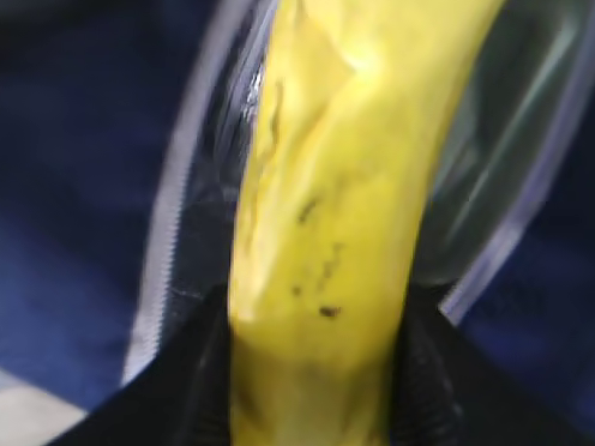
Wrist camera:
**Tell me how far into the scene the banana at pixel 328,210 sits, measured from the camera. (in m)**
0.090

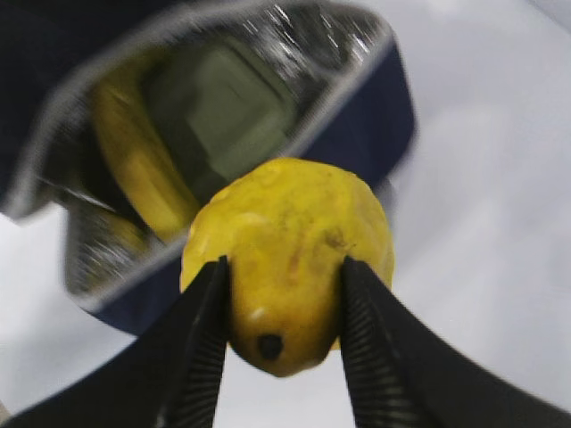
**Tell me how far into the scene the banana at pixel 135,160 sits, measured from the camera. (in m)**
0.300

